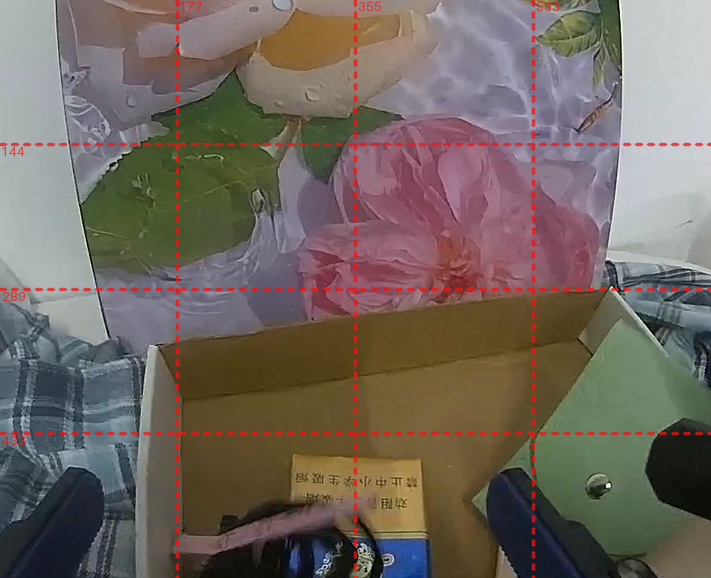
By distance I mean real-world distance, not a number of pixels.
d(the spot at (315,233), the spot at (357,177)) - 34 millimetres
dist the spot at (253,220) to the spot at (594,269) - 201 millimetres
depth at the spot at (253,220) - 216 millimetres
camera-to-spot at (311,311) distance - 240 millimetres
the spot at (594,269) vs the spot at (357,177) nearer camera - the spot at (357,177)
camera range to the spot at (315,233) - 224 millimetres
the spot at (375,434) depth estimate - 196 millimetres
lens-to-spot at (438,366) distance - 228 millimetres
